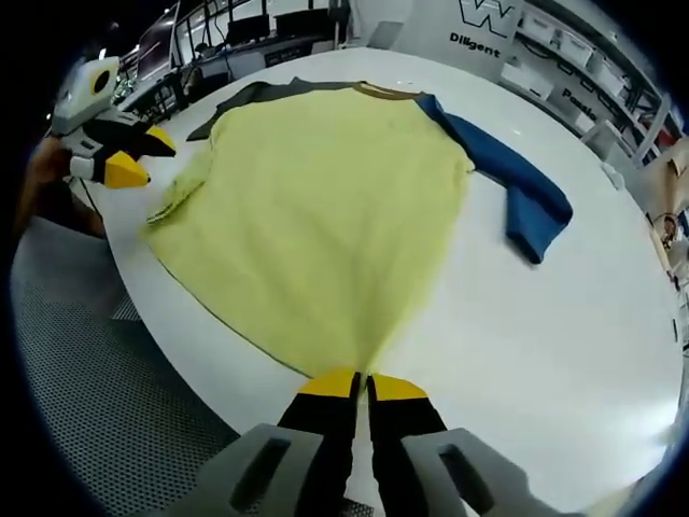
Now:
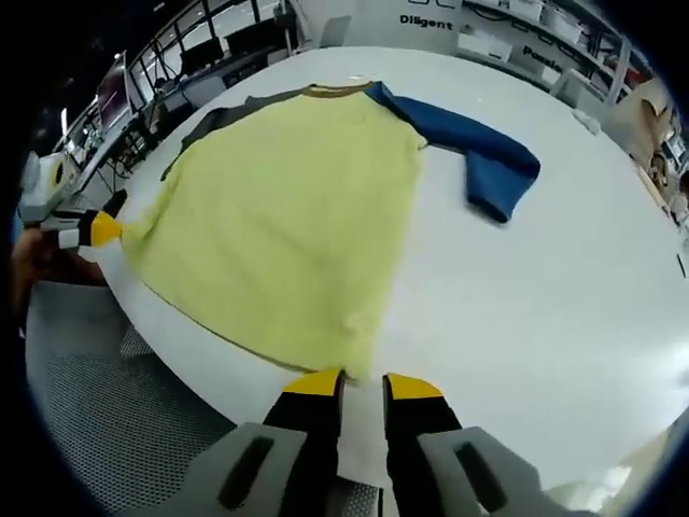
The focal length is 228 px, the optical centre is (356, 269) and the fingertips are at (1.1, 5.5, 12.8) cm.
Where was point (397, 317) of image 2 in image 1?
[424, 341]
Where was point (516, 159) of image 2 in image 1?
[552, 203]
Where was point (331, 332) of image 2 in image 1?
[354, 345]
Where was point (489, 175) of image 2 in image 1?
[527, 213]
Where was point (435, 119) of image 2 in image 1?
[484, 145]
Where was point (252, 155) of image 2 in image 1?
[294, 140]
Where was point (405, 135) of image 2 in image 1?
[455, 155]
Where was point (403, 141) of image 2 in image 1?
[452, 161]
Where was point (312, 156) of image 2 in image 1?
[359, 157]
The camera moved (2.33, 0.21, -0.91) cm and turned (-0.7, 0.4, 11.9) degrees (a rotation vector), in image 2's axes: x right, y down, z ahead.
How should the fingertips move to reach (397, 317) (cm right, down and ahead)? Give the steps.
Match in image 1: (424, 341)
Lens distortion: too large to triangulate
Depth ≈ 14.4 cm
Right of the camera = (x − centre x) × depth ÷ focal length = (397 − 356) × 14.4 ÷ 228 = 2.6 cm
Down from the camera = (y − centre y) × depth ÷ focal length = (317 − 269) × 14.4 ÷ 228 = 3.0 cm
From the fingertips = (right, down, depth) − fingertips = (2.6, 3.0, 14.4) − (1.1, 5.5, 12.8) = (1.5, -2.5, 1.6) cm
Is that point where the fingertips would close? no
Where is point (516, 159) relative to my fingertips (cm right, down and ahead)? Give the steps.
Match in image 1: (552, 203)
Lens distortion: too large to triangulate
Depth ≈ 19.8 cm
Right of the camera ≈ 19.0 cm
Down from the camera ≈ -13.1 cm
From the fingertips = (right, down, depth) − fingertips = (19.0, -13.1, 19.8) − (1.1, 5.5, 12.8) = (17.9, -18.6, 7.0) cm
Is that point where the fingertips would close? no
